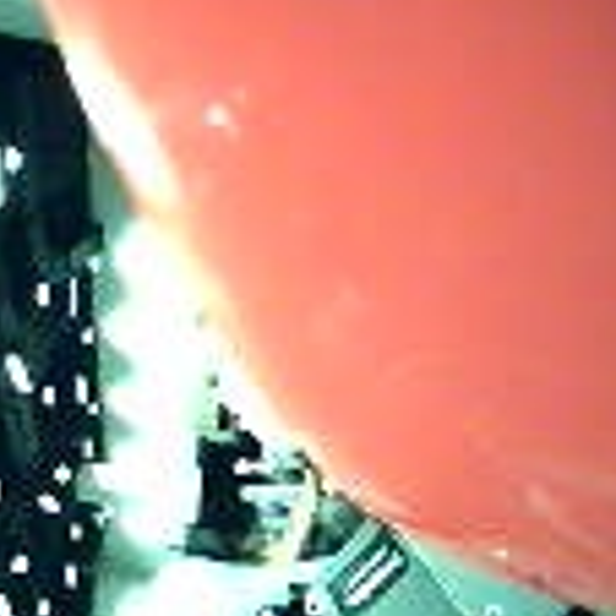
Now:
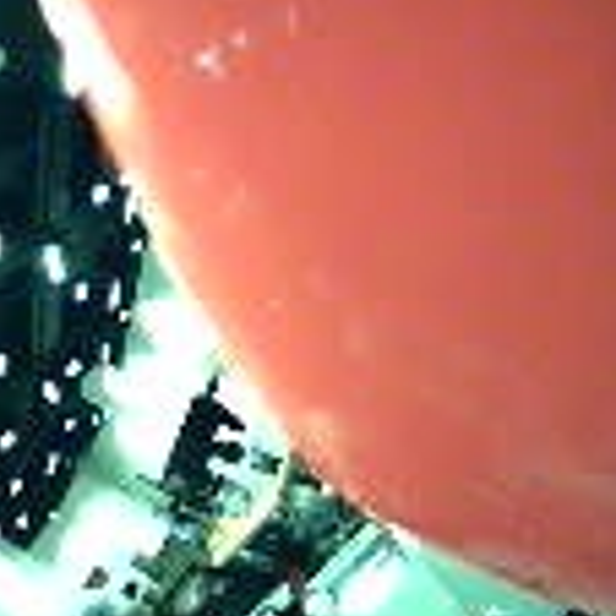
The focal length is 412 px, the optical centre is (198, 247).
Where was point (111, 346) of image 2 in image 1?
[92, 441]
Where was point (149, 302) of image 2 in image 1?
[115, 389]
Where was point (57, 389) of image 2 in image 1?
[54, 499]
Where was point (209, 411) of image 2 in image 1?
[223, 450]
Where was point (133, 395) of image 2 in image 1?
[129, 484]
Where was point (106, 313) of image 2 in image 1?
[77, 412]
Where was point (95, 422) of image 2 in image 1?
[100, 523]
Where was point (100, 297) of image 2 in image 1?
[68, 398]
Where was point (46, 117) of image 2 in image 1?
out of view
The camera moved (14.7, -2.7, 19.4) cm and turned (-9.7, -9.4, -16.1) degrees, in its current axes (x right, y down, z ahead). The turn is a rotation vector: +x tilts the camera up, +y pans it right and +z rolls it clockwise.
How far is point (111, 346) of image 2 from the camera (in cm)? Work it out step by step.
Same point in image 1: (92, 441)
Lens distortion: too large to triangulate
Depth ~ 690.1 cm
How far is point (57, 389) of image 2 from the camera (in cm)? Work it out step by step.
Same point in image 1: (54, 499)
Lens distortion: too large to triangulate
Depth ~ 610.5 cm
